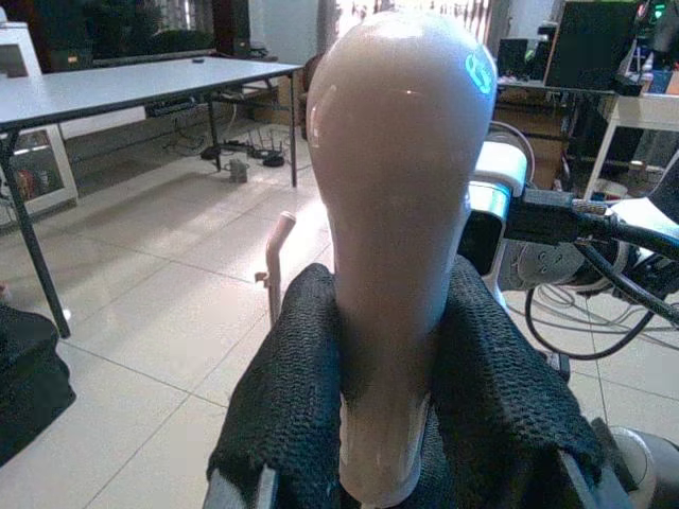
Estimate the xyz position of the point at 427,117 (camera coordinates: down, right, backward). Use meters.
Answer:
(-0.019, 0.012, -0.060)

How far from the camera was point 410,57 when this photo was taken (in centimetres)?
6.1

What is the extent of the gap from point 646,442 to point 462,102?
1.500ft

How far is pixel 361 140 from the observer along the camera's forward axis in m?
0.062

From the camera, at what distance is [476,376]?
0.217 feet

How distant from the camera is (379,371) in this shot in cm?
7.9

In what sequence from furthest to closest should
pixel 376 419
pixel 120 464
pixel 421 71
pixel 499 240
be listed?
pixel 120 464 > pixel 499 240 > pixel 376 419 > pixel 421 71

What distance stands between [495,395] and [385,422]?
35 mm

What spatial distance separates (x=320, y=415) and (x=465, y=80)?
0.172ft

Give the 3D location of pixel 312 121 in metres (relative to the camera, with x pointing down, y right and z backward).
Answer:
(-0.020, -0.005, -0.067)

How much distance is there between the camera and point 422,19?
6.4cm

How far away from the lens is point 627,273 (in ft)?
1.020

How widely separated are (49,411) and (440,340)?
1.241 meters

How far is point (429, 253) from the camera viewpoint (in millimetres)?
67

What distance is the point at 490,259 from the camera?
19.5 cm

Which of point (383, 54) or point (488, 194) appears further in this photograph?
point (488, 194)

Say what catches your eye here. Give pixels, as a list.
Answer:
- table (128,86)
